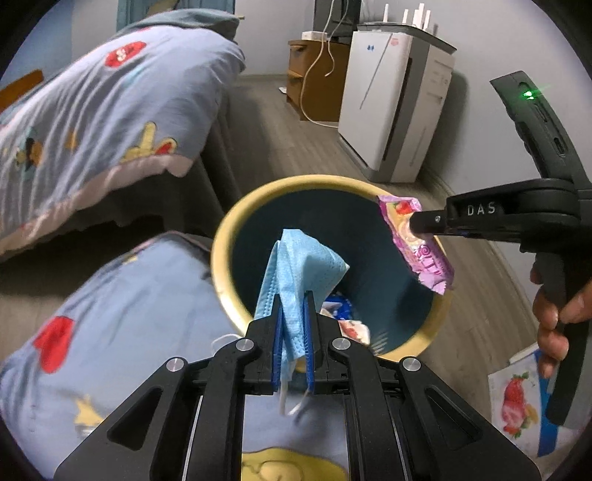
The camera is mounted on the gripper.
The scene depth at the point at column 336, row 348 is 2.8 inches.
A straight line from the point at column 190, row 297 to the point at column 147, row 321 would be 2.2 inches long.
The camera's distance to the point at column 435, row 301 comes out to 7.9 inches.
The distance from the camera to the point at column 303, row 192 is 12.2 inches.
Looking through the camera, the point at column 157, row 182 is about 13.1 inches away.
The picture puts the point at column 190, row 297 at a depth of 8.2 inches.
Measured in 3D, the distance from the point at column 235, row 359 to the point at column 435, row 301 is 8.4 inches.
